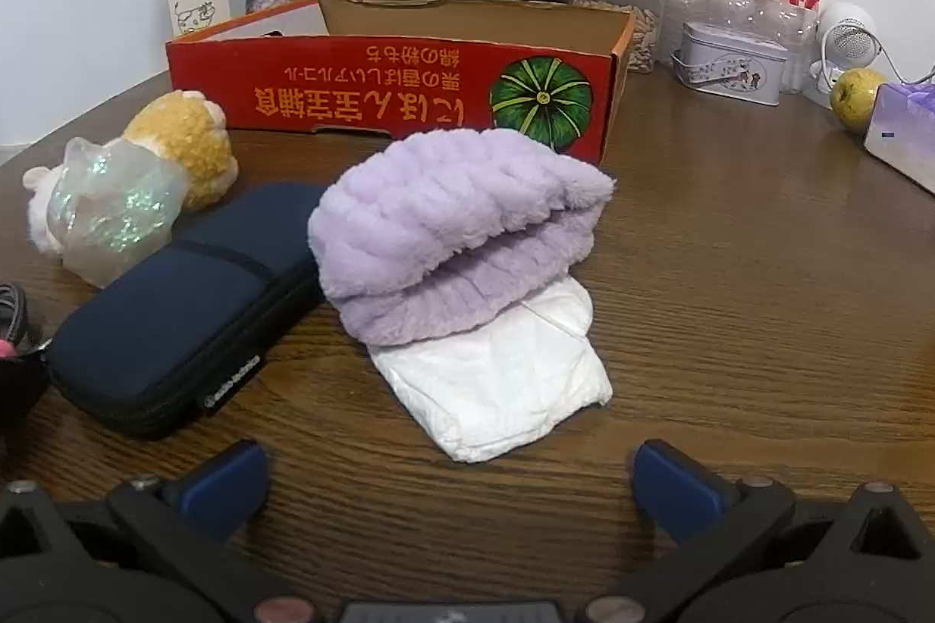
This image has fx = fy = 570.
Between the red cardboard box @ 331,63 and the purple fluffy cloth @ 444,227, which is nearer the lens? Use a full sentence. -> In the depth comparison of the purple fluffy cloth @ 444,227 and the red cardboard box @ 331,63, the closer one is the purple fluffy cloth.
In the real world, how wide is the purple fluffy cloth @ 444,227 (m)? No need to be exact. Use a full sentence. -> Side to side, the width of the purple fluffy cloth @ 444,227 is about 0.09m.
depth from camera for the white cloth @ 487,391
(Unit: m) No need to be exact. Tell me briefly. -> The white cloth @ 487,391 appears at a camera distance of 0.16m.
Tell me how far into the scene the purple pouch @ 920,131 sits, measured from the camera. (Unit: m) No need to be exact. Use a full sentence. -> From the viewpoint of this photo, the purple pouch @ 920,131 is 0.33m away.
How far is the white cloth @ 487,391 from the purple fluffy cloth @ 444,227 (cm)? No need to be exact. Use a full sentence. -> The direct distance between the white cloth @ 487,391 and the purple fluffy cloth @ 444,227 works out to 5cm.
